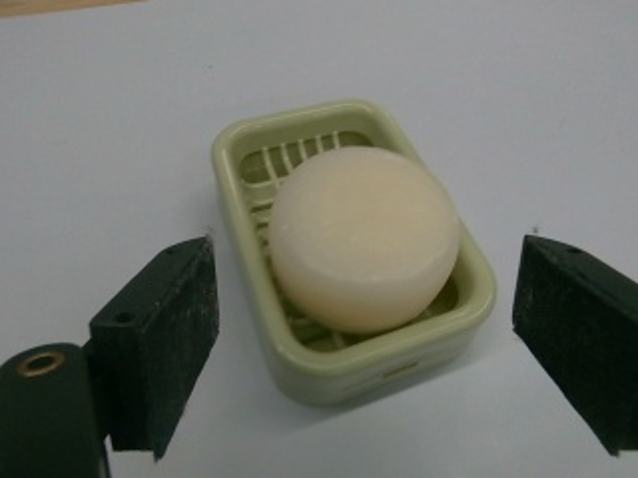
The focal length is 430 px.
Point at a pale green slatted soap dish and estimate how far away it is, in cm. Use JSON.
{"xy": [327, 363], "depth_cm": 13.5}
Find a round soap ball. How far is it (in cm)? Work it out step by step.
Pixel: (363, 226)
Edges: (270, 240), (459, 240)
Apparent span = 459 − 270 = 189 px
Actual span ≈ 6.5 cm
Distance from the camera = focal length × actual span ÷ apparent span = 430 × 6.5 ÷ 189 = 14.8 cm
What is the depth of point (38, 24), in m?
0.285
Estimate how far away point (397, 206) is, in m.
0.148
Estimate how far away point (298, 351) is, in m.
0.138
